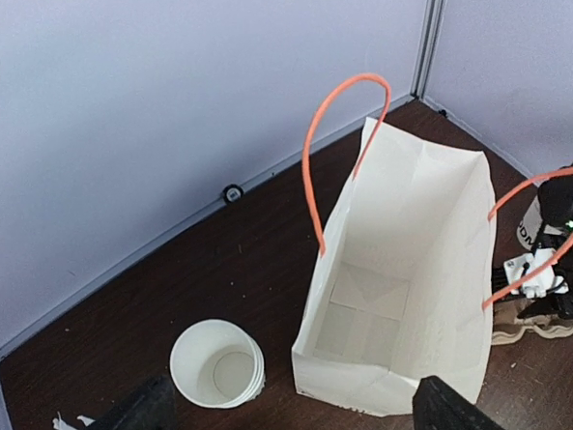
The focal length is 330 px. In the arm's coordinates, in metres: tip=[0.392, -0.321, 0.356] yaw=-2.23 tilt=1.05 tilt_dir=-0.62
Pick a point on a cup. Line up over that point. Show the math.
Cup: pixel (215, 359)
Going straight down, the gripper lands at: (312, 425)
Gap right in the picture ≈ -0.118 m
Gap up in the picture ≈ 0.078 m
Picture right, in the arm's axes = (cos(yaw), sin(yaw)) = (cos(-2.23), sin(-2.23)) = (-0.612, -0.790)
Picture up, in the arm's axes = (-sin(yaw), cos(yaw)) = (0.790, -0.612)
Move = gap right · picture right + gap up · picture up = -0.118 · (-0.612, -0.790) + 0.078 · (0.790, -0.612) = (0.134, 0.045) m
Goal = tip + move = (0.392, -0.321) + (0.134, 0.045) = (0.526, -0.276) m
Distance to move = √(0.134² + 0.045²) = 0.141 m
Already lined up (within 0.02 m)? 0.141 ≥ 0.02, so no
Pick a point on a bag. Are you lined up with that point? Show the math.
Bag: pixel (393, 318)
Going straight down, the gripper lands at: (312, 425)
Gap right in the picture ≈ 0.121 m
Gap up in the picture ≈ 0.144 m
Picture right, in the arm's axes = (cos(yaw), sin(yaw)) = (cos(-2.23), sin(-2.23)) = (-0.612, -0.790)
Picture up, in the arm's axes = (-sin(yaw), cos(yaw)) = (0.790, -0.612)
Move = gap right · picture right + gap up · picture up = 0.121 · (-0.612, -0.790) + 0.144 · (0.790, -0.612) = (0.040, -0.184) m
Goal = tip + move = (0.392, -0.321) + (0.040, -0.184) = (0.432, -0.505) m
Distance to move = √(0.040² + (-0.184)²) = 0.188 m
Lined up (within 0.02 m)? 0.188 ≥ 0.02, so no
